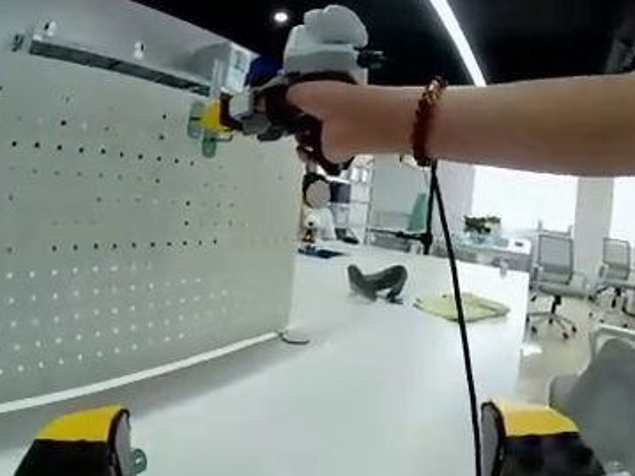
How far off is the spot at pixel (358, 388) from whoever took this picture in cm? 49 centimeters.
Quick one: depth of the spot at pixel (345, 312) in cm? 86 centimeters.
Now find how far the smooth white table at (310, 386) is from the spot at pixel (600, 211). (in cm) 568 centimeters.
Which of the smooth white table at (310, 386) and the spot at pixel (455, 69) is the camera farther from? The spot at pixel (455, 69).
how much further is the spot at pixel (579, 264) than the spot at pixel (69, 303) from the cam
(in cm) 414 centimeters.
